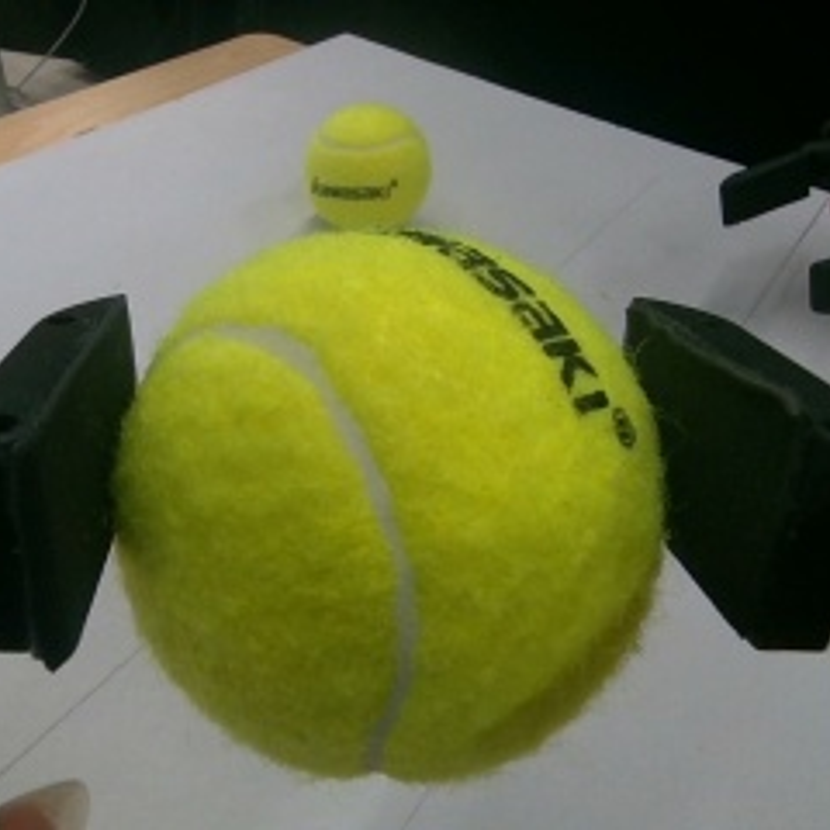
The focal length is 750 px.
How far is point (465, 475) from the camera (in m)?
0.079
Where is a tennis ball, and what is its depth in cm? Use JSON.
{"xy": [392, 492], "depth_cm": 7.9}
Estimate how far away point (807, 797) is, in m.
0.211
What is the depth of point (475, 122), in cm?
53.1
